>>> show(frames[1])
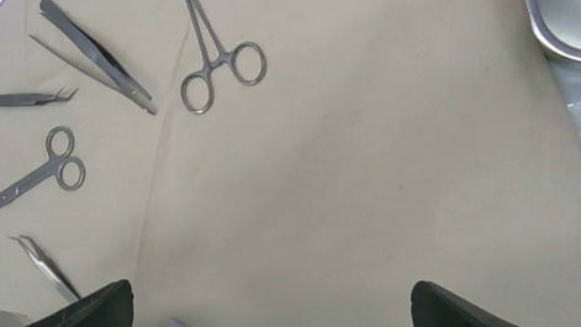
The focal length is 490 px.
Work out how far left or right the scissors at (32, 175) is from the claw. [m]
left: 0.204 m
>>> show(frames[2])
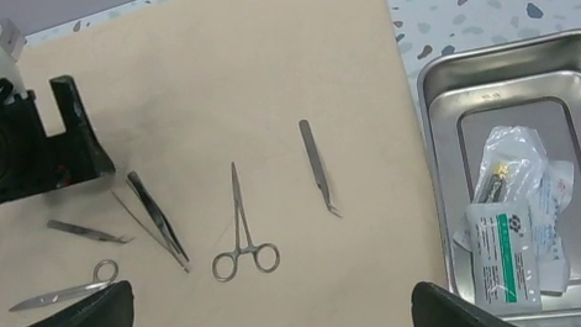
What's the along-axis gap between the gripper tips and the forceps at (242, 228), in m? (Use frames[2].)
approximately 0.227 m
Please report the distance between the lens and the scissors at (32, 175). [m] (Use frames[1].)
approximately 0.405 m
